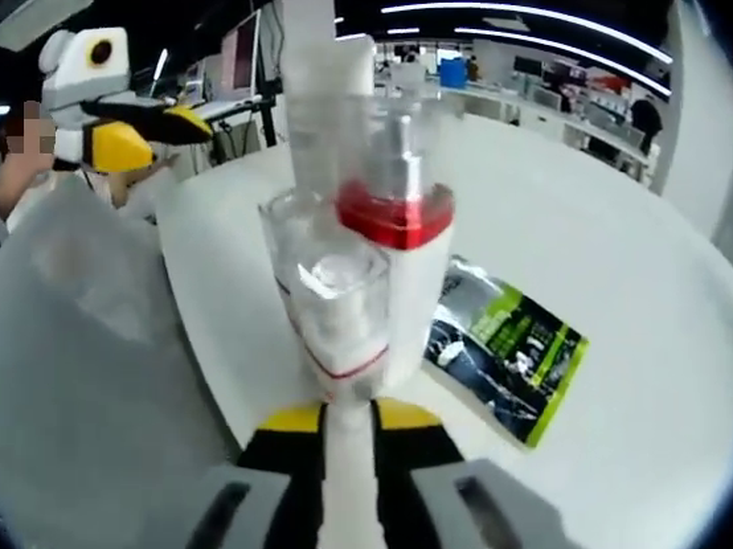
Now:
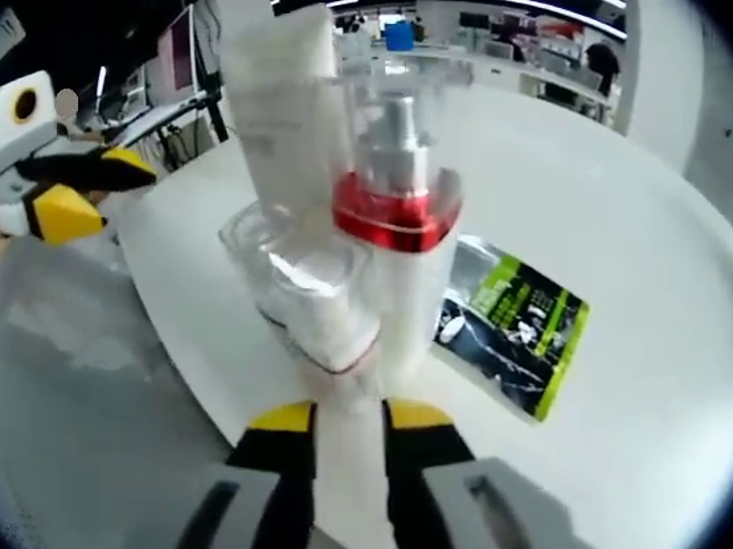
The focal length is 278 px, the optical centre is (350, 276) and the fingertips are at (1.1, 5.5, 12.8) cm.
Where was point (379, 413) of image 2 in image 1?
[368, 414]
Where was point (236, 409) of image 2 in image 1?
[245, 407]
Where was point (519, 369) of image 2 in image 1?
[513, 397]
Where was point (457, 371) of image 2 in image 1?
[451, 392]
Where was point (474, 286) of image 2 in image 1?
[475, 314]
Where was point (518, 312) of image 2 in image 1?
[517, 342]
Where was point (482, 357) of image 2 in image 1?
[477, 382]
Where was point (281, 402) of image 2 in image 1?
[290, 403]
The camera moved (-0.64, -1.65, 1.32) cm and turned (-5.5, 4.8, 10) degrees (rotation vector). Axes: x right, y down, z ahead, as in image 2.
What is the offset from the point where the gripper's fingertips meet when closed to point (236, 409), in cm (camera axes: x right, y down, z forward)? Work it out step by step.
In image 1: (245, 407)
Lens distortion: too large to triangulate
Depth by eye ≈ 16.2 cm
Right of the camera ≈ -7.8 cm
Down from the camera ≈ 9.1 cm
Offset = (right, down, depth) − fingertips = (-7.8, 9.1, 16.2) − (1.1, 5.5, 12.8) = (-8.9, 3.6, 3.4) cm
Between the fingers? no
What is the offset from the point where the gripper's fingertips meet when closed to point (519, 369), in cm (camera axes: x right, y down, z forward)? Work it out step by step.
In image 1: (513, 397)
Lens distortion: large, but it mostly cancels out here
With the camera's turn undone = (513, 397) rotated by (5.5, -4.8, -10) degrees = (493, 336)
Parallax in y = 336 − 369 = -33 px
Pixels from centre = 336 − 276 = 60 px
Depth = (focal length × move down − pixels from centre × move ahead) / parallax = (278 × (-1.65) − 60 × 1.32) / (-33) = (-458.7 − 79.2) / (-33) = -537.9 / (-33) = 16.3 cm
Right of the camera ≈ 12.0 cm
Down from the camera ≈ 6.7 cm
Offset = (right, down, depth) − fingertips = (12.0, 6.7, 16.3) − (1.1, 5.5, 12.8) = (10.9, 1.2, 3.5) cm
Between the fingers? no
